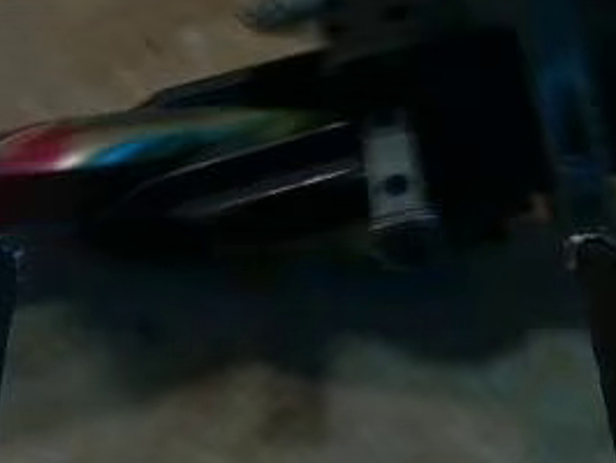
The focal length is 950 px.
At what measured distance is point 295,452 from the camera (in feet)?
0.67

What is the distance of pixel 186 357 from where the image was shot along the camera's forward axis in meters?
0.22

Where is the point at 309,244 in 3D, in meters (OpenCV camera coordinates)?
(0.000, 0.003, 0.241)

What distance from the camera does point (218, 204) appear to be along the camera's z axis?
20.0 centimetres

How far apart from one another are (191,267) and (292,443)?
0.177 ft

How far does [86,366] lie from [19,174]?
50mm

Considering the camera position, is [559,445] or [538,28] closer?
[538,28]

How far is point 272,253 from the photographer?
24.0cm

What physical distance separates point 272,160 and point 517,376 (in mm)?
75

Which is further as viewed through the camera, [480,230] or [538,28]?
[480,230]

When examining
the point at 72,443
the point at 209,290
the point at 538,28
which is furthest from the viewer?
the point at 209,290

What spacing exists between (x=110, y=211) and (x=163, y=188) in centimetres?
1.3

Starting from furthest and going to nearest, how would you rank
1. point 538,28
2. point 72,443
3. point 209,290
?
point 209,290
point 72,443
point 538,28

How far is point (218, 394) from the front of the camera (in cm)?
21.3

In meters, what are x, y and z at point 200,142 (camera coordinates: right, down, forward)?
(-0.023, -0.019, 0.200)

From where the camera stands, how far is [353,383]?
216 mm

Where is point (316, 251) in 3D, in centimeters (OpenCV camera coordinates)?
(0.2, 0.5, 24.1)

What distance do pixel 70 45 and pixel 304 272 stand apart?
4.78 inches

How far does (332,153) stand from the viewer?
0.654 feet

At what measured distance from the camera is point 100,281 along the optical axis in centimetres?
23.3

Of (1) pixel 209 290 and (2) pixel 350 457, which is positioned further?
(1) pixel 209 290

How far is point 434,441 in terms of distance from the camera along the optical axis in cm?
20.8

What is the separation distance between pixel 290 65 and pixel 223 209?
3.7 centimetres
